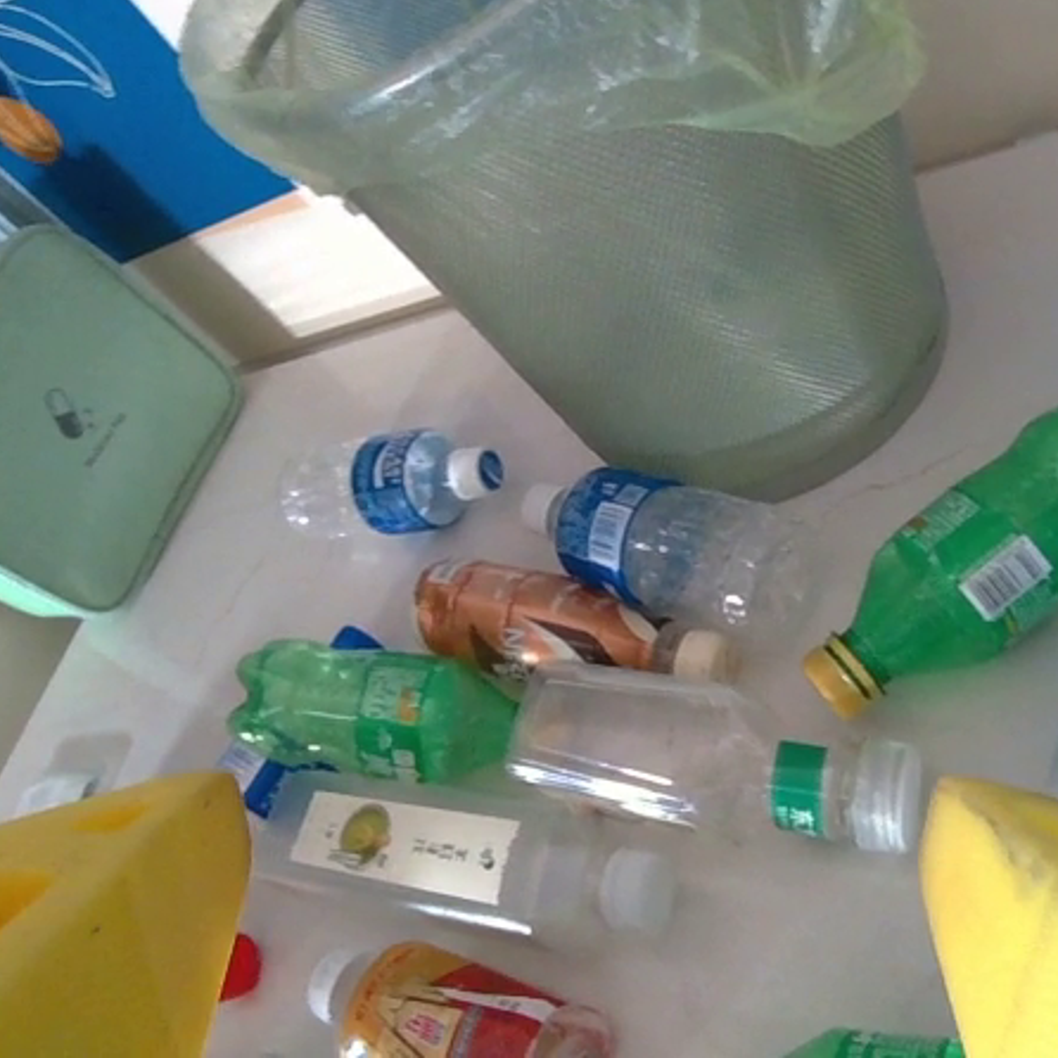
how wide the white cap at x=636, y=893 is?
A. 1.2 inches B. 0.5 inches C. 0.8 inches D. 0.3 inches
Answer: A
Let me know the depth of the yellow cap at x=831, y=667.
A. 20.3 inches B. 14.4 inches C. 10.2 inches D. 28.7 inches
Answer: B
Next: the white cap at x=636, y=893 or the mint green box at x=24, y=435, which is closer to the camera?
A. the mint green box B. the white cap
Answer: B
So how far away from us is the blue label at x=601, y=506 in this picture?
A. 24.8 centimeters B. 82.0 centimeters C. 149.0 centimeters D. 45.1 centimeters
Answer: D
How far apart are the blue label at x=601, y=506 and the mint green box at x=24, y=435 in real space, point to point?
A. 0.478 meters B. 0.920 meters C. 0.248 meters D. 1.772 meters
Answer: A
